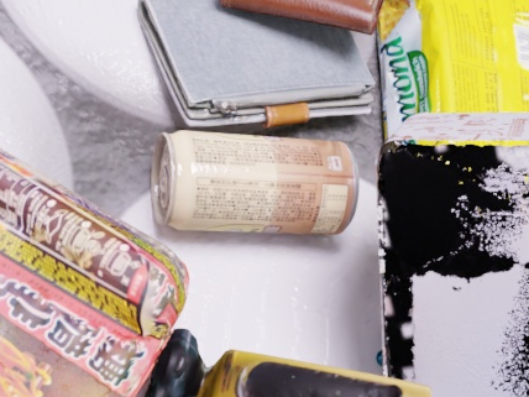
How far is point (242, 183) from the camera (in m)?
0.656
